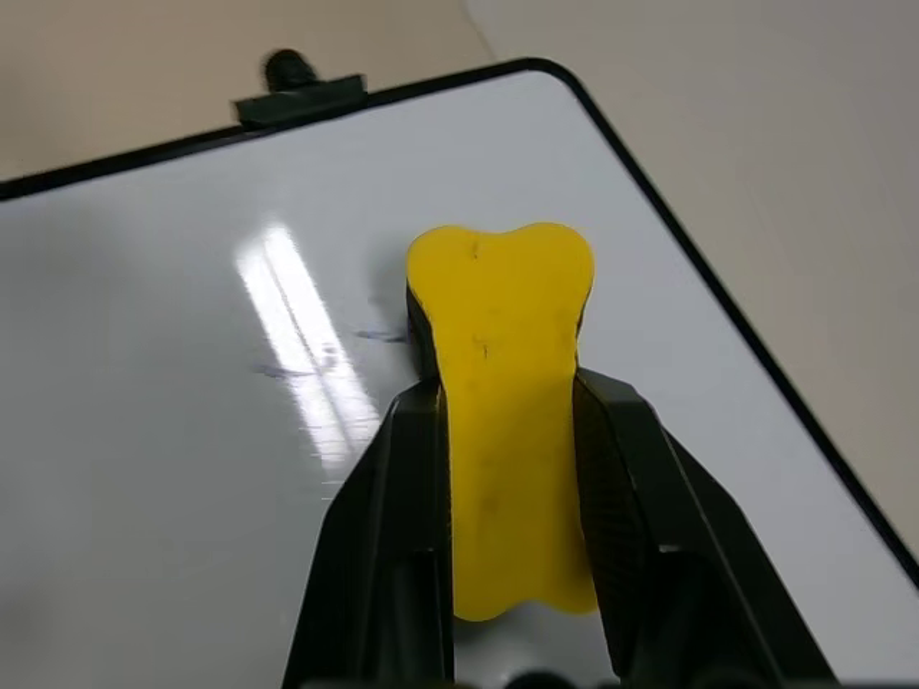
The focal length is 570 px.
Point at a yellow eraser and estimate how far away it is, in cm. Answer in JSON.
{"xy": [503, 297], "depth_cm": 10.1}
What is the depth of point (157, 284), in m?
0.116
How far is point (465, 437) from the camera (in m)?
0.092
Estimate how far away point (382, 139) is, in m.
0.139
